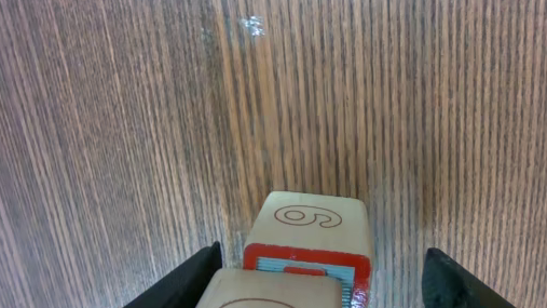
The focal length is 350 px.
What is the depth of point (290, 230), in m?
0.085
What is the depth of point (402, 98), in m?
0.098
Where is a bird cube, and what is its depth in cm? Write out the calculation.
Location: (309, 238)
Endpoints: (244, 251), (371, 268)
Size in the image = √((371 - 244)² + (268 - 251)²) = 128 px
Physical size ≈ 2.9 cm
Distance = focal length × physical size / size in the image = 350 × 2.9 / 128 = 7.9 cm
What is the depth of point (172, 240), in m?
0.113
